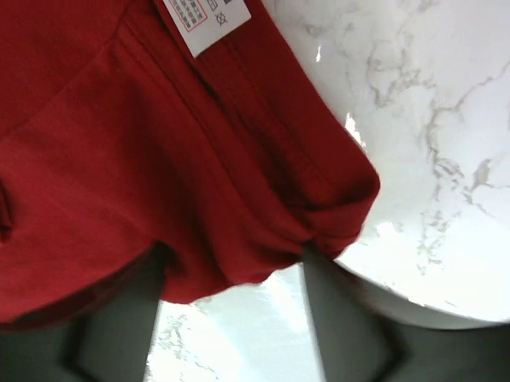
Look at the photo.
Where the red cloth at (114, 144) is the reference, is the white care label right or left of it in the photo? right
Which direction on screen, down or up, brings the red cloth at (114, 144) to the white care label? up
